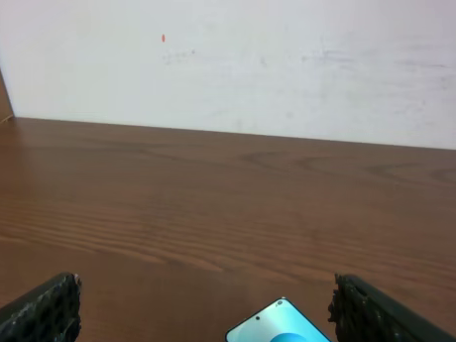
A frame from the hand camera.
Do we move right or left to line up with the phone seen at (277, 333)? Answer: right
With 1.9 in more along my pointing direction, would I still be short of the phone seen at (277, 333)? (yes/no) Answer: yes
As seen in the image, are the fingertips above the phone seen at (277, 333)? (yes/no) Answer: yes
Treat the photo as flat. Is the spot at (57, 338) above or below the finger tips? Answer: below
